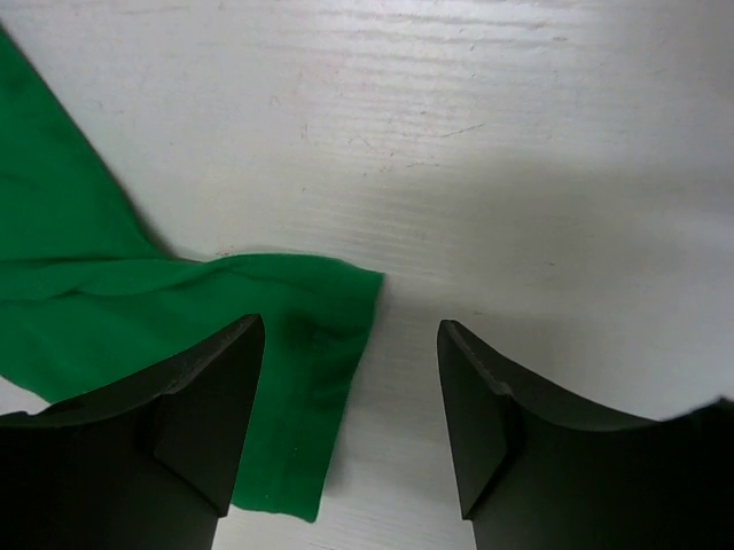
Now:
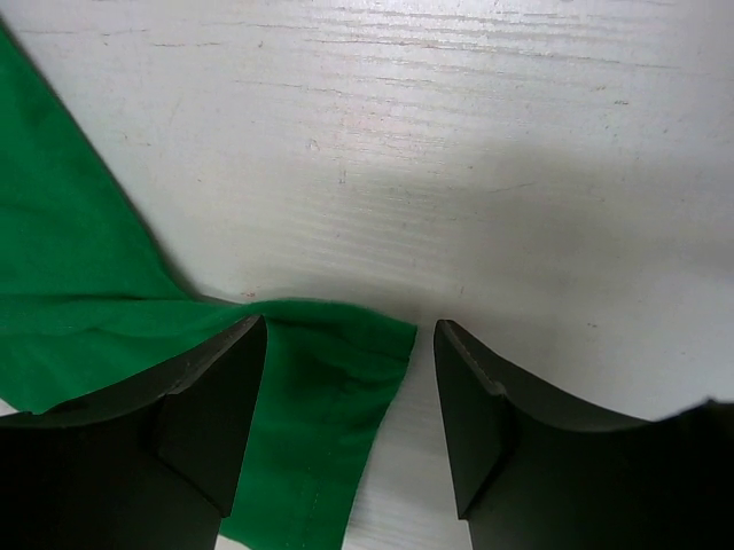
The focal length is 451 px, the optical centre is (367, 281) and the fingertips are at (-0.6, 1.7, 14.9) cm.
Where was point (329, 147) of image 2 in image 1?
[291, 103]
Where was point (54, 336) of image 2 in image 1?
[36, 300]
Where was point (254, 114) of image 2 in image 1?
[218, 75]
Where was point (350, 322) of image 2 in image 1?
[318, 274]
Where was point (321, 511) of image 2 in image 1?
[299, 463]
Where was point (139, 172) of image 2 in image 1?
[114, 139]
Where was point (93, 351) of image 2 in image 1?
[74, 314]
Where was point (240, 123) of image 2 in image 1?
[205, 84]
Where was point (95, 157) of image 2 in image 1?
[72, 125]
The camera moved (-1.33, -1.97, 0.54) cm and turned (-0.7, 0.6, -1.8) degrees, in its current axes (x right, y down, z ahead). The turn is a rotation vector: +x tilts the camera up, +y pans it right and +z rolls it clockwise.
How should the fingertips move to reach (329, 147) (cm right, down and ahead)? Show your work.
Match in image 1: (291, 103)
Lens distortion: small
With the camera's turn undone = (291, 103) rotated by (0.7, -0.6, 1.8) degrees = (292, 94)
Parallax in y = 94 − 147 = -53 px
Pixels from centre = 94 − 281 = -187 px
Depth = (focal length × move down − pixels from centre × move ahead) ÷ parallax = (451 × (-1.97) − (-187) × 0.54) ÷ (-53) = (-888.47 − (-100.98)) ÷ (-53) = -787.49 ÷ (-53) = 14.9 cm
Right of the camera = (x − centre x) × depth ÷ focal length = (329 − 367) × 14.9 ÷ 451 = -1.3 cm
Down from the camera = (y − centre y) × depth ÷ focal length = (147 − 281) × 14.9 ÷ 451 = -4.4 cm
From the fingertips = (right, down, depth) − fingertips = (-1.3, -4.4, 14.9) − (-0.6, 1.7, 14.9) = (-0.7, -6.1, 0.0) cm
Between the fingers? no
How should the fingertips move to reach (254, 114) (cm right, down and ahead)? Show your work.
Match in image 1: (218, 75)
Lens distortion: small
With the camera's turn undone = (218, 75) rotated by (0.7, -0.6, 1.8) degrees = (219, 63)
Parallax in y = 63 − 114 = -51 px
Pixels from centre = 63 − 281 = -218 px
Depth = (focal length × move down − pixels from centre × move ahead) ÷ parallax = (451 × (-1.97) − (-218) × 0.54) ÷ (-51) = (-888.47 − (-117.72)) ÷ (-51) = -770.75 ÷ (-51) = 15.1 cm
Right of the camera = (x − centre x) × depth ÷ focal length = (254 − 367) × 15.1 ÷ 451 = -3.8 cm
Down from the camera = (y − centre y) × depth ÷ focal length = (114 − 281) × 15.1 ÷ 451 = -5.6 cm
From the fingertips = (right, down, depth) − fingertips = (-3.8, -5.6, 15.1) − (-0.6, 1.7, 14.9) = (-3.2, -7.3, 0.2) cm
Between the fingers? no
